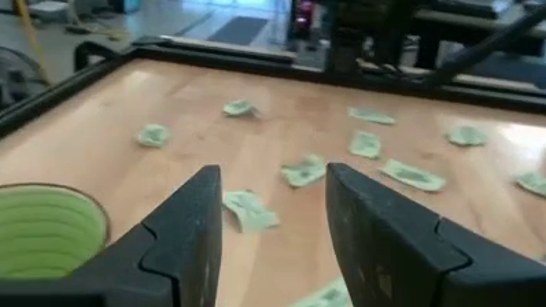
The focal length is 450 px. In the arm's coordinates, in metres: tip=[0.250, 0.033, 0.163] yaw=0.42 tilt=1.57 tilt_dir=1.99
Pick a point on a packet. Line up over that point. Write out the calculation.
Packet: pixel (248, 211)
Spot straight below the gripper: below the picture
Offset right in the picture ≈ 0.020 m
Offset up in the picture ≈ 0.236 m
Picture right, in the arm's axes = (cos(yaw), sin(yaw)) = (cos(0.42), sin(0.42)) = (0.913, 0.408)
Picture up, in the arm's axes = (-sin(yaw), cos(yaw)) = (-0.408, 0.913)
Move = offset right × picture right + offset up × picture up = 0.020 × (0.913, 0.408) + 0.236 × (-0.408, 0.913) = (-0.078, 0.224) m
New position = tip + move = (0.250, 0.033) + (-0.078, 0.224) = (0.172, 0.257) m
Length of the move = √((-0.078)² + 0.224²) = 0.237 m
Lined up to begin with (within 0.02 m)? 0.237 ≥ 0.02, so no
